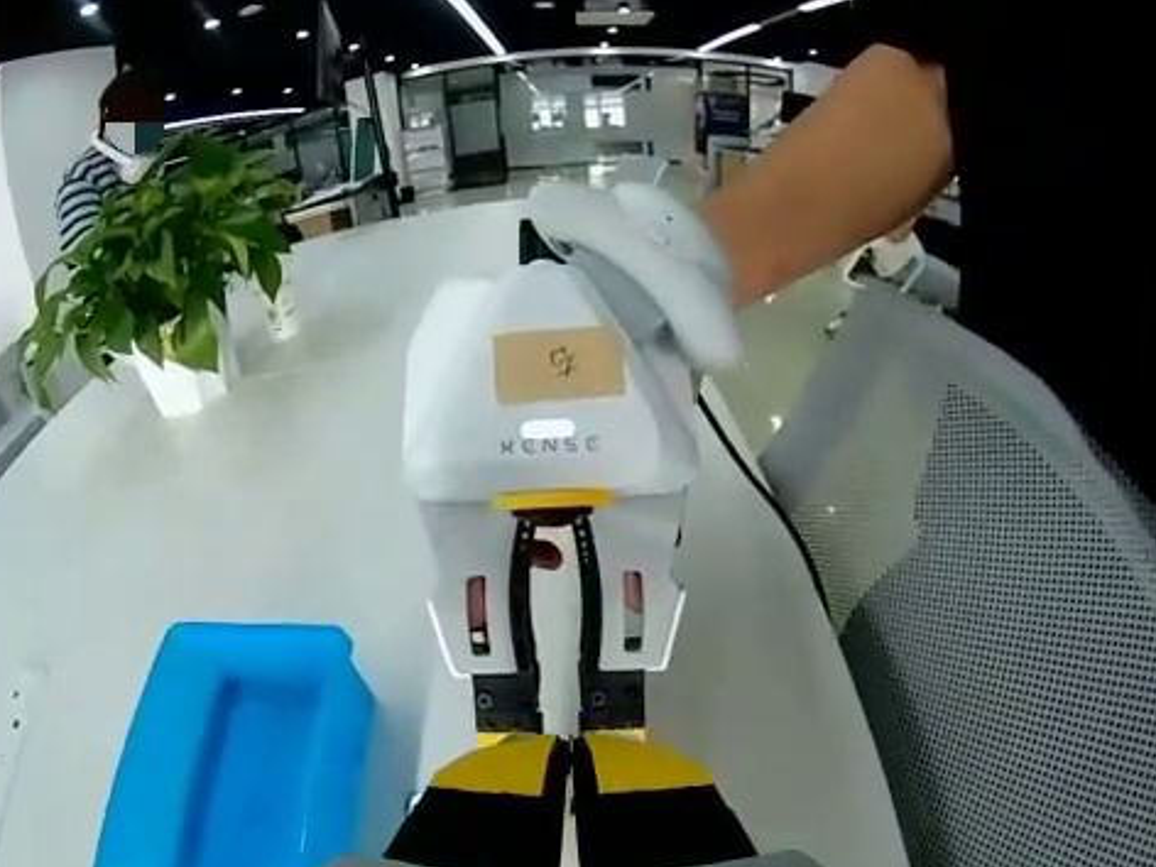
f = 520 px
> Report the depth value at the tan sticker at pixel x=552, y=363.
Around 116 millimeters
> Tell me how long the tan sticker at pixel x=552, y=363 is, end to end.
Around 29 millimeters
